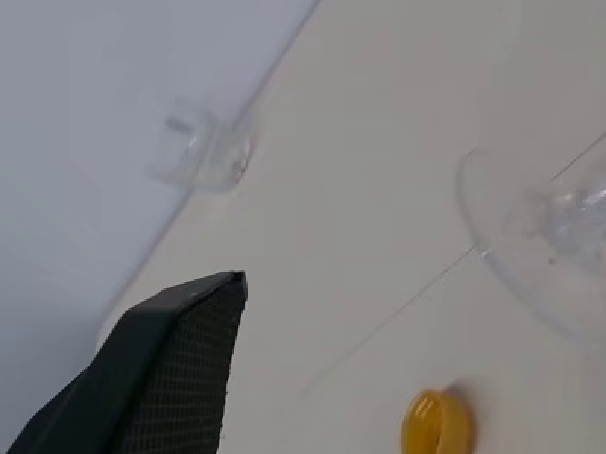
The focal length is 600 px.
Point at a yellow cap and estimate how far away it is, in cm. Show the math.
Position in the image: (439, 425)
Edges: (401, 433), (473, 433)
Size in pixels = 473 - 401 = 72 px
Actual size ~ 2.8 cm
Distance from the camera = focal length * actual size / size in pixels = 600 * 2.8 / 72 = 23.3 cm
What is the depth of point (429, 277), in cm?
28.7
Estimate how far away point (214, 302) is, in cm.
8.6
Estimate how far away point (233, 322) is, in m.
0.094
